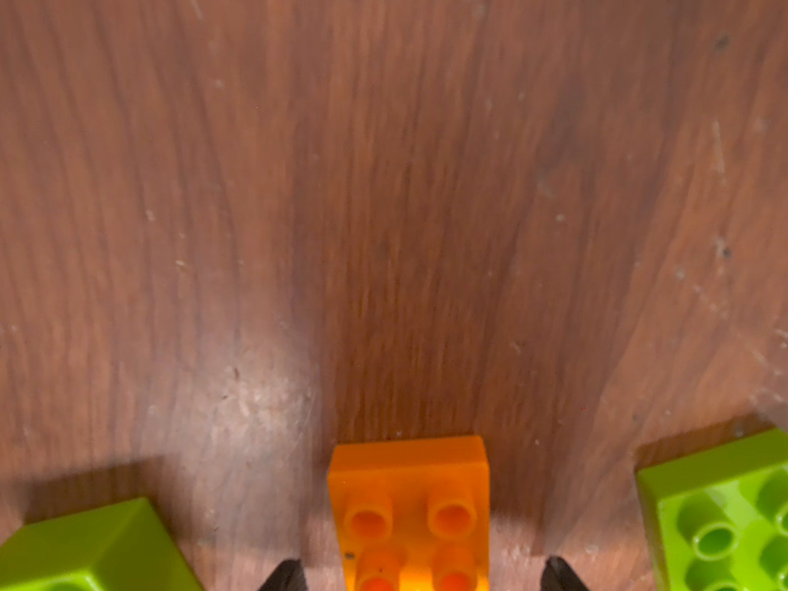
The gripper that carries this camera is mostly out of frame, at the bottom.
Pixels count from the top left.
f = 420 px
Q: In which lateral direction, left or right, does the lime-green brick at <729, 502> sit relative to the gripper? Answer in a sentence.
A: With the gripper as reference, the lime-green brick at <729, 502> sits to the right.
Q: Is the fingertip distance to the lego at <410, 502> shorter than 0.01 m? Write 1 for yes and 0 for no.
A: 0
